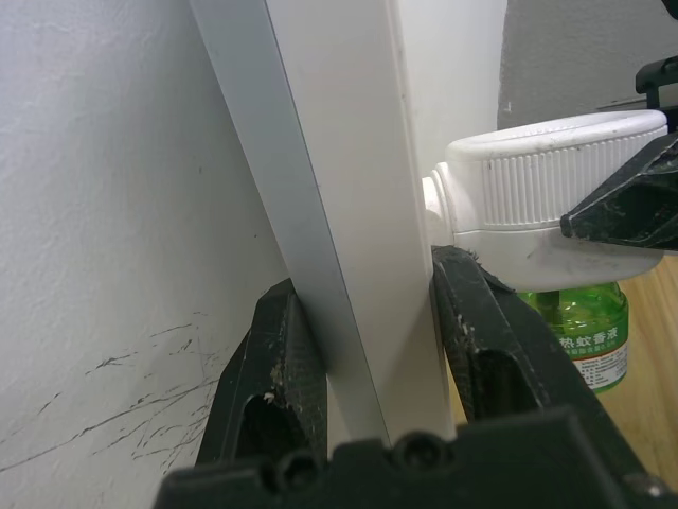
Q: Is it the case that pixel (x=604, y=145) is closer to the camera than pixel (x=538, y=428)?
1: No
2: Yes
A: 1
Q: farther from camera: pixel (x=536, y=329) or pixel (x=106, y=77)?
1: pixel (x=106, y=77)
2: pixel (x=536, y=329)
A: 1
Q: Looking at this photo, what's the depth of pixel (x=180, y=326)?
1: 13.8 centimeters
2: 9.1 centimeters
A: 1
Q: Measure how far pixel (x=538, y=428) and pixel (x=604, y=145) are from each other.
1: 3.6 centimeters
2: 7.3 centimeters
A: 2
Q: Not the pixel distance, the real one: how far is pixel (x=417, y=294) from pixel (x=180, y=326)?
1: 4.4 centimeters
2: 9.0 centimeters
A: 2
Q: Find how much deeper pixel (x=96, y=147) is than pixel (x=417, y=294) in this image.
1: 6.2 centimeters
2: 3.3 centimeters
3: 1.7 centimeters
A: 2
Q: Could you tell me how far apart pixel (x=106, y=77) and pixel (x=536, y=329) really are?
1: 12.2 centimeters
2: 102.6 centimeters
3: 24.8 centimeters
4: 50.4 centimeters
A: 1
